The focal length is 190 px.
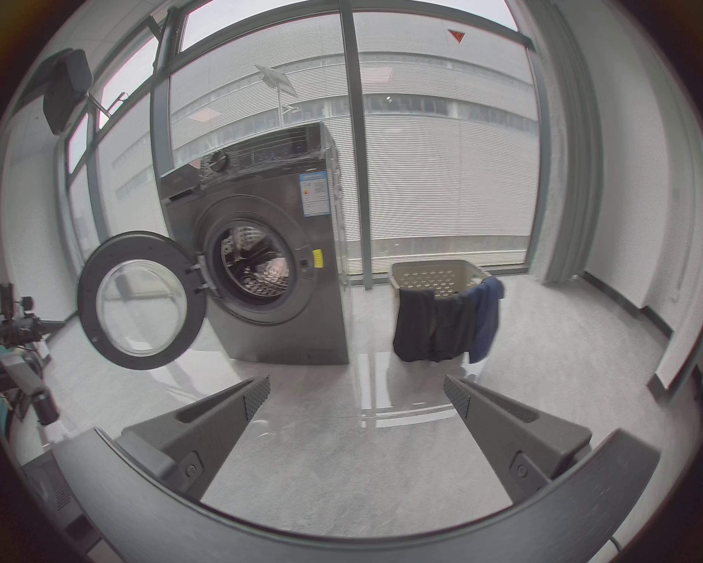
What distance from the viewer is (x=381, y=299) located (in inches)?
47.04

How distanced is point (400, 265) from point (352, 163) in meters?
0.707

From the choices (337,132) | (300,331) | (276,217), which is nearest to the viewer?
(276,217)

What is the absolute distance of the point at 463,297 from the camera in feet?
1.826

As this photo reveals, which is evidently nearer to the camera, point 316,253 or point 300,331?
point 316,253

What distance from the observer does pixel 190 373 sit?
70.7 centimetres

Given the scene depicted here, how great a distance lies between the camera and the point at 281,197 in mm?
456

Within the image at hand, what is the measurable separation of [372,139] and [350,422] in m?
1.424

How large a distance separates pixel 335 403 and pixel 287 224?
2.003ft

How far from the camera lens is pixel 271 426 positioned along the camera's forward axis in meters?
0.525

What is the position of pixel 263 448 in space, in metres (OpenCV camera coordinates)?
(-0.282, 0.533, 0.455)

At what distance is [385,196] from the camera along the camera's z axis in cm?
117.6

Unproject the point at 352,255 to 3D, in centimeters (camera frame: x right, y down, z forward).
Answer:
(0.1, -18.1, 133.8)

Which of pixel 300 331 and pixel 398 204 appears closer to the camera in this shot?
pixel 300 331

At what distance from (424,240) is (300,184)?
3.559 ft

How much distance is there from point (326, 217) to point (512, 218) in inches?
61.26

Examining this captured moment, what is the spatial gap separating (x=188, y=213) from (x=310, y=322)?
54.5 centimetres

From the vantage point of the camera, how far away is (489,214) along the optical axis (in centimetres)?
119.9

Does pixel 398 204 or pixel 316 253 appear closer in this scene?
pixel 316 253

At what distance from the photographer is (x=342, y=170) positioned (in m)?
1.060

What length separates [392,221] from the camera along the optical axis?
4.104 ft

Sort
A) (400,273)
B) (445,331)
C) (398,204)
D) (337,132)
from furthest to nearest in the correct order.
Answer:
1. (398,204)
2. (337,132)
3. (400,273)
4. (445,331)

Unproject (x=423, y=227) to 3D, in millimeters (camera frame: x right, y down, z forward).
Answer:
(498, -380, 1265)
